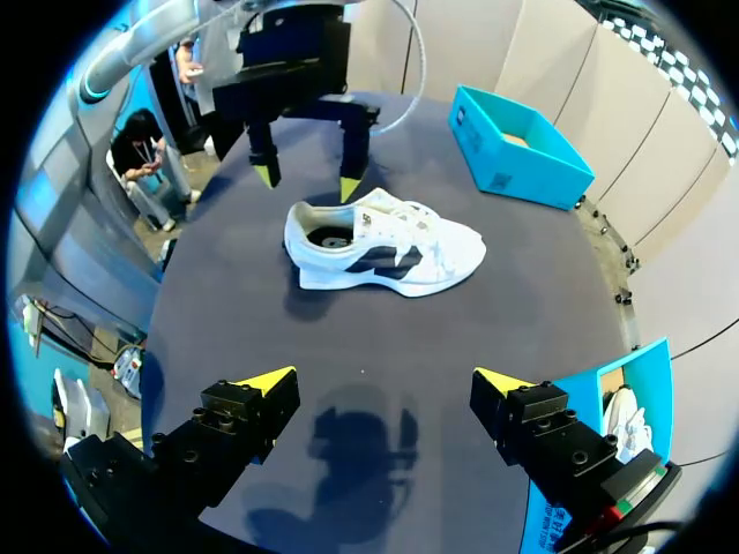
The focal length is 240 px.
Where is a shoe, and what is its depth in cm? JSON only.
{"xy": [386, 241], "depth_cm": 28.1}
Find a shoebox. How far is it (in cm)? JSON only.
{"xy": [516, 152], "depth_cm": 37.8}
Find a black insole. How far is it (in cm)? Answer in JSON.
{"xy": [327, 237], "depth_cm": 33.3}
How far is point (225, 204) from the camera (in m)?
0.408
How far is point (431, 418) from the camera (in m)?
0.278
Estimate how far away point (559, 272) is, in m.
0.407
